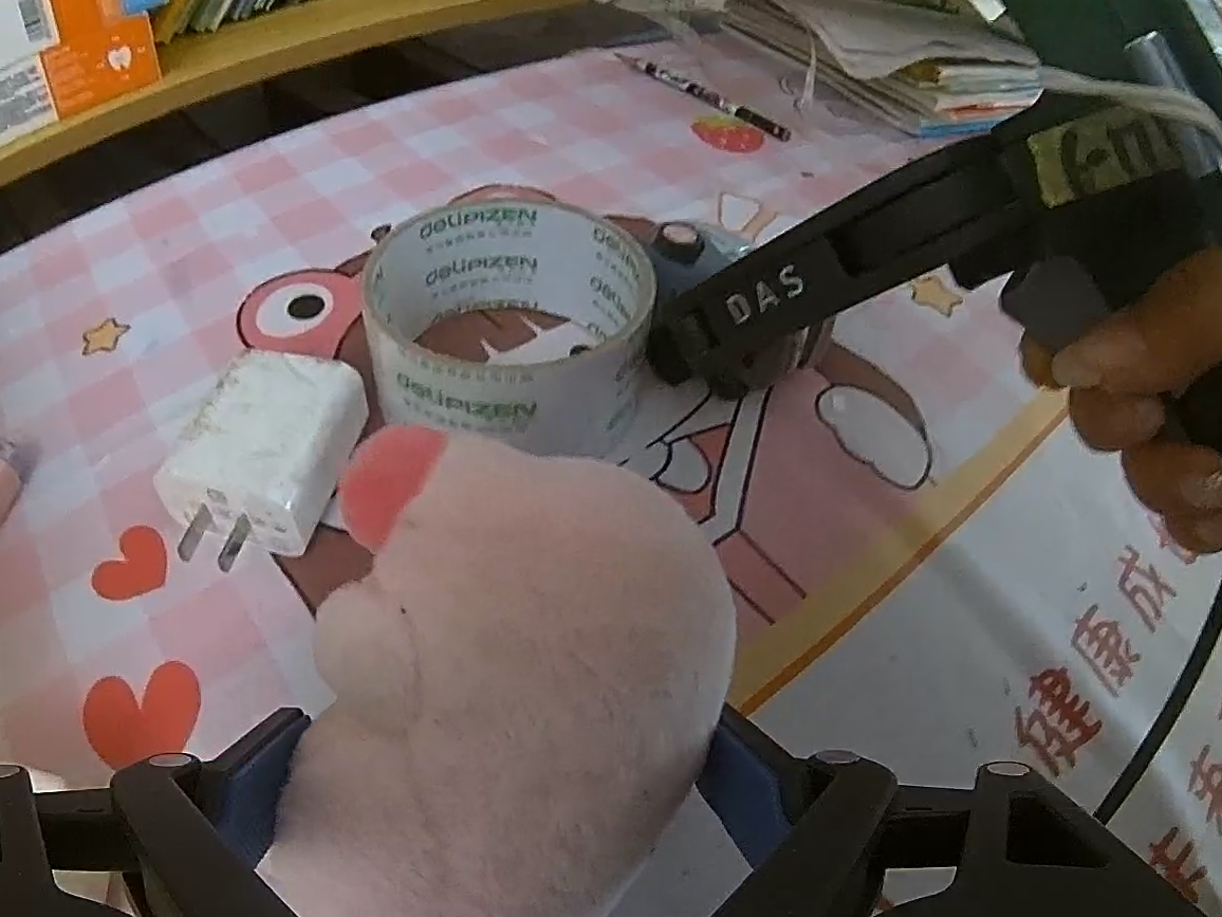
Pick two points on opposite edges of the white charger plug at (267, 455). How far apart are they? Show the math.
Actual span ~ 5.8 cm
Edges: (216, 533), (331, 360)
Span in the image = sqrt((331 - 216)**2 + (533 - 360)**2) = 208 px
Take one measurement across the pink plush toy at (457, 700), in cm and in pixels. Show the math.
Actual span ~ 6.4 cm
Edges: (318, 672), (707, 752)
Span in the image = sqrt((707 - 318)**2 + (752 - 672)**2) = 397 px
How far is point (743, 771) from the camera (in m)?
0.111
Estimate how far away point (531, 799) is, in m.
0.112
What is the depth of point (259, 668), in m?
0.192
